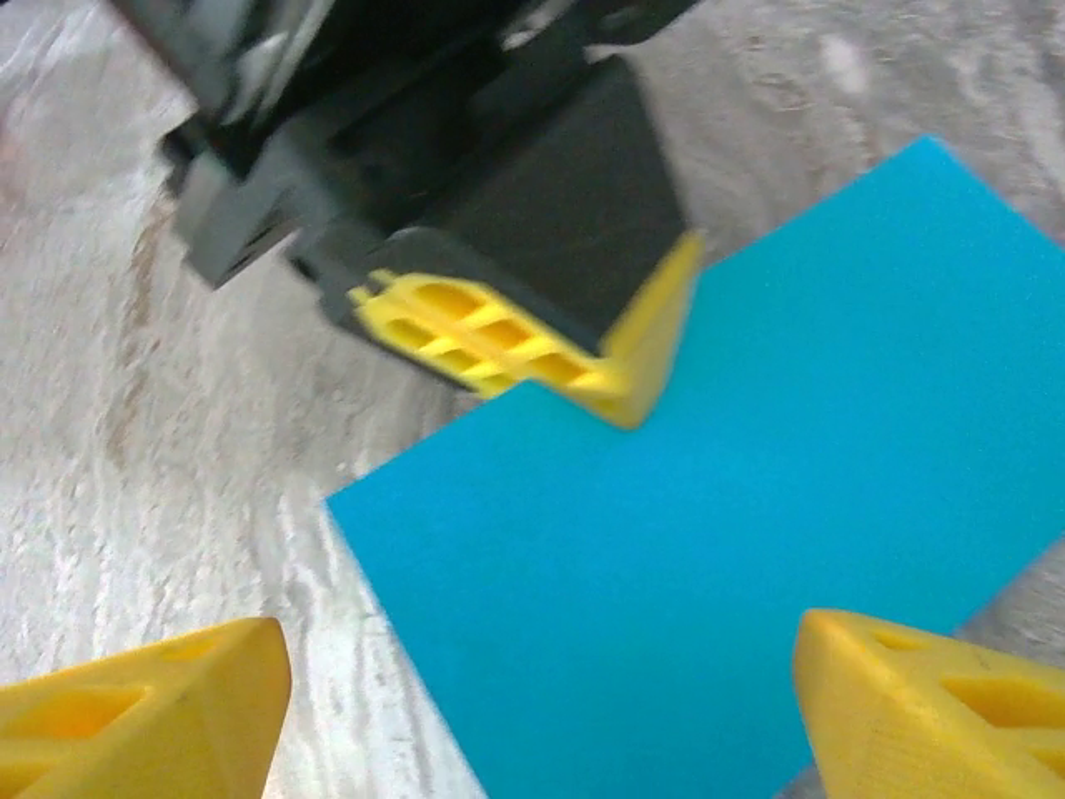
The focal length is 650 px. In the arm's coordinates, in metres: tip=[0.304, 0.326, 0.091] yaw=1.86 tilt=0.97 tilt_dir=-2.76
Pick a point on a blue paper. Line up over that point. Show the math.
Blue paper: pixel (593, 590)
Going straight down, the gripper lands at: (562, 672)
Error right in the picture ≈ 0.006 m
Error up in the picture ≈ 0.015 m
Picture right, in the arm's axes = (cos(yaw), sin(yaw)) = (cos(1.86), sin(1.86)) = (-0.285, 0.958)
Picture up, in the arm's axes = (-sin(yaw), cos(yaw)) = (-0.958, -0.285)
Move = error right · picture right + error up · picture up = 0.006 · (-0.285, 0.958) + 0.015 · (-0.958, -0.285) = (-0.016, 0.001) m
New position = tip + move = (0.304, 0.326) + (-0.016, 0.001) = (0.288, 0.327) m
Length of the move = √((-0.016)² + 0.001²) = 0.016 m
Lined up already (within 0.02 m)? 0.016 < 0.02, so yes
